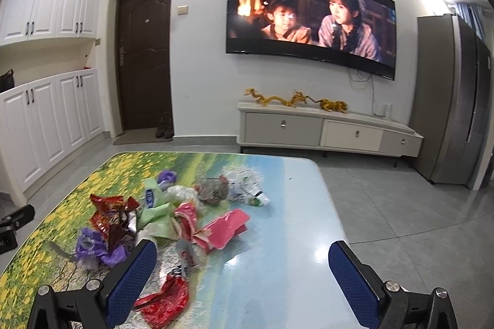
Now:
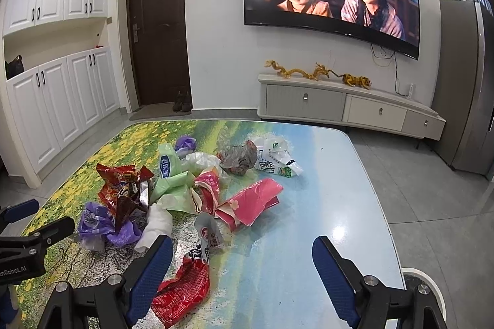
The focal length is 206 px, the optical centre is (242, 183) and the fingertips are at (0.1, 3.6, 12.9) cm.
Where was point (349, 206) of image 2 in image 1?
[312, 230]
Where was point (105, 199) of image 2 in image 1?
[97, 225]
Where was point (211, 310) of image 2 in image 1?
[190, 318]
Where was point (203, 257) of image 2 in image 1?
[183, 275]
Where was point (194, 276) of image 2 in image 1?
[176, 291]
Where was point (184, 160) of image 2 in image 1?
[165, 192]
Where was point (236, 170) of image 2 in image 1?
[211, 201]
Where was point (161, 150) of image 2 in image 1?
[146, 184]
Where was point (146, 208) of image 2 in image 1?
[134, 234]
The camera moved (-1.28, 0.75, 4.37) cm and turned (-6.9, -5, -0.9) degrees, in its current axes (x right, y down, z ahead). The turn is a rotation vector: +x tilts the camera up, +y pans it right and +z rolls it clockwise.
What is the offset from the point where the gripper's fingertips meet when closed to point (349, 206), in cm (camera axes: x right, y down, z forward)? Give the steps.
In image 1: (312, 230)
Lens distortion: too large to triangulate
Estimated depth ≈ 25.3 cm
Right of the camera ≈ 14.6 cm
Down from the camera ≈ 3.2 cm
From the fingertips = (right, down, depth) − fingertips = (14.6, 3.2, 25.3) − (0.1, 3.6, 12.9) = (14.5, -0.4, 12.4) cm
Between the fingers? no
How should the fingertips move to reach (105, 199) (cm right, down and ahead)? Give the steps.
In image 1: (97, 225)
Lens distortion: too large to triangulate
Estimated depth ≈ 26.6 cm
Right of the camera ≈ -21.1 cm
Down from the camera ≈ 2.6 cm
From the fingertips = (right, down, depth) − fingertips = (-21.1, 2.6, 26.6) − (0.1, 3.6, 12.9) = (-21.2, -1.0, 13.7) cm
Between the fingers? no
